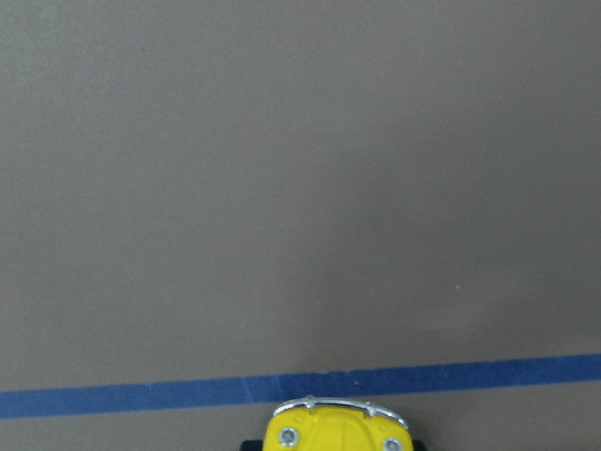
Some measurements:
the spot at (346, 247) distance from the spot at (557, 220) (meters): 0.081
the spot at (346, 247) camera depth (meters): 0.165
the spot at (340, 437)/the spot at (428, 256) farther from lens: spot at (428, 256)
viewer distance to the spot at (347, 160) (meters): 0.166
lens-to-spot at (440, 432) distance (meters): 0.163
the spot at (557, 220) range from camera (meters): 0.165
